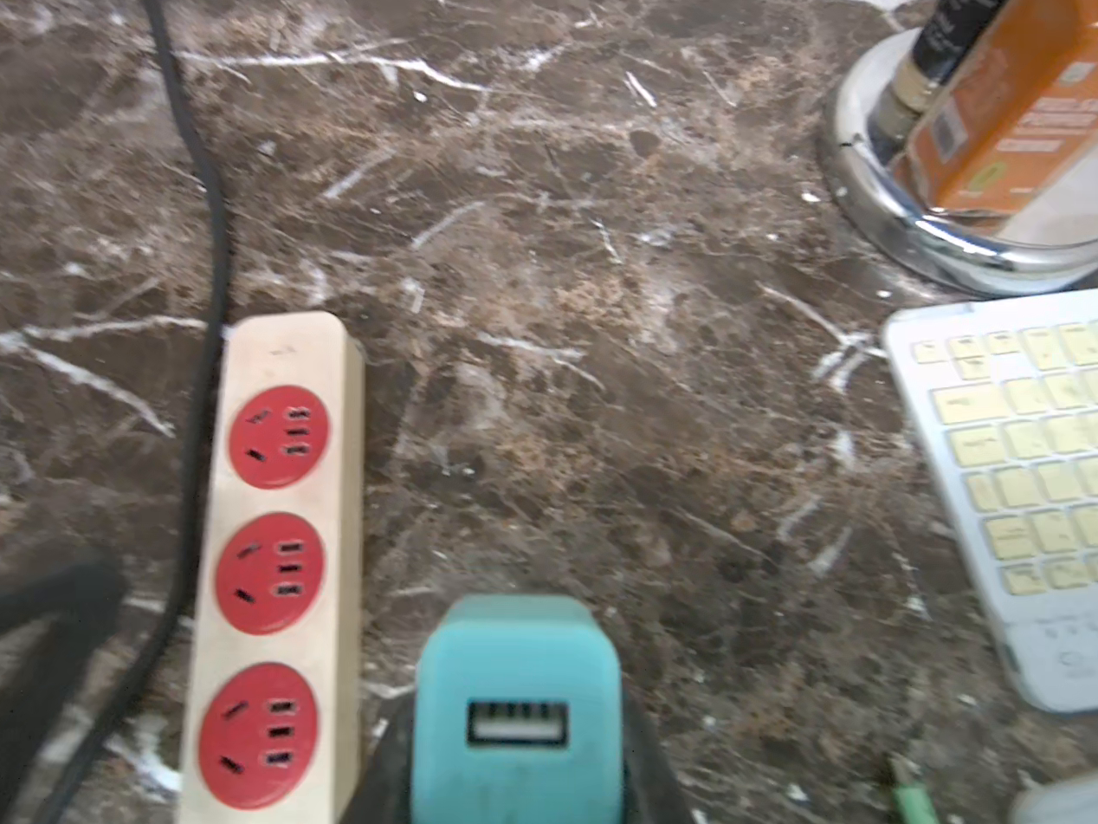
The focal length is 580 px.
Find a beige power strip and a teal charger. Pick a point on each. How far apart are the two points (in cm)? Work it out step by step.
Beige power strip: at (279, 605), depth ≈ 19.0 cm
Teal charger: at (515, 775), depth ≈ 7.0 cm
Difference across the image ≈ 8.0 cm
Depth difference = 19.0 − 7.0 = 12.0 cm
Total distance = √(difference across the image² + depth difference²) = √(8.0² + 12.0²) = 14.4 cm
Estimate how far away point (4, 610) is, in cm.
13.6
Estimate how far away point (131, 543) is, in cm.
22.7
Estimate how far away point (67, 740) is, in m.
0.201
